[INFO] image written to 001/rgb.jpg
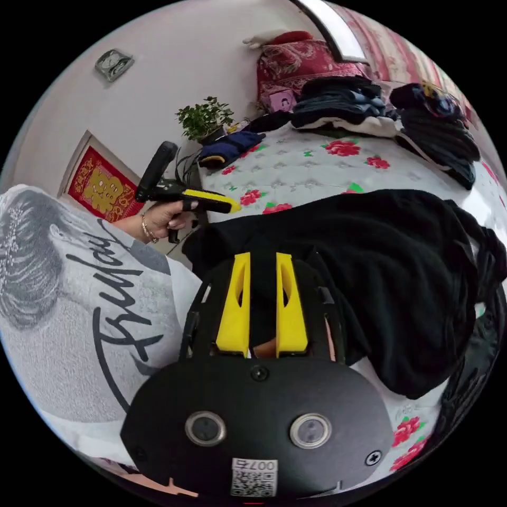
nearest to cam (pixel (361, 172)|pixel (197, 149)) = pixel (361, 172)
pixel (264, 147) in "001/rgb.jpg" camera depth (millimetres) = 677
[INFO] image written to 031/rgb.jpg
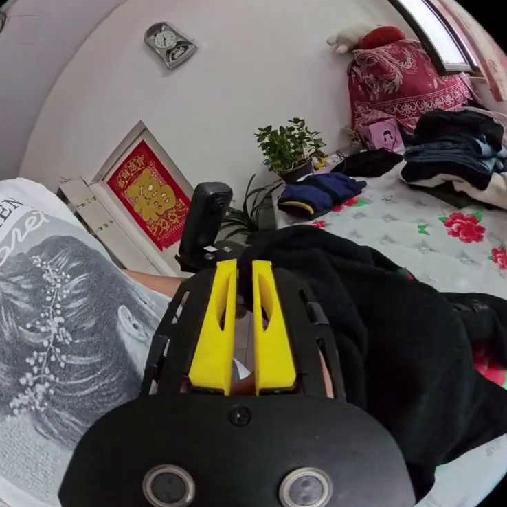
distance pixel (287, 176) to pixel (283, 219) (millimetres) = 308
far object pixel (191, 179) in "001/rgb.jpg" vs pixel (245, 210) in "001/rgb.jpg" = pixel (191, 179) in "001/rgb.jpg"
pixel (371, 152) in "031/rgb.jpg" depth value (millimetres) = 974
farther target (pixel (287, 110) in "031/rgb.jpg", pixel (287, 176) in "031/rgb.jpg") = pixel (287, 110) in "031/rgb.jpg"
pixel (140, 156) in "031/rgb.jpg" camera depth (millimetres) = 1686
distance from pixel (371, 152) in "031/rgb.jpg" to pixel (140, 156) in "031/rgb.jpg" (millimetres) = 2064
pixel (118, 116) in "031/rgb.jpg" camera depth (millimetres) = 1302
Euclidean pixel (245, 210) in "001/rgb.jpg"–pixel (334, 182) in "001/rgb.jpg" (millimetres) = 296
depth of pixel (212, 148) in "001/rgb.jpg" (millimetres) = 716
